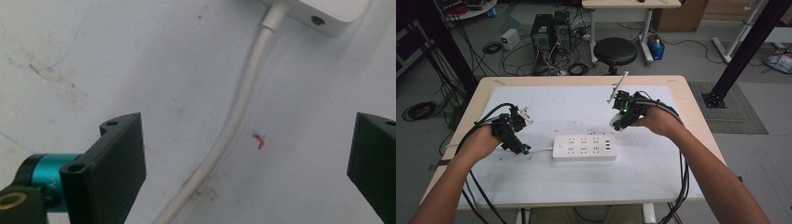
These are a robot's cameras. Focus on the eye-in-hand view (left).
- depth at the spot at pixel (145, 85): 21.4 centimeters
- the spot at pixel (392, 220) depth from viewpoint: 8.1 centimeters
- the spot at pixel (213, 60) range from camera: 20.5 centimeters
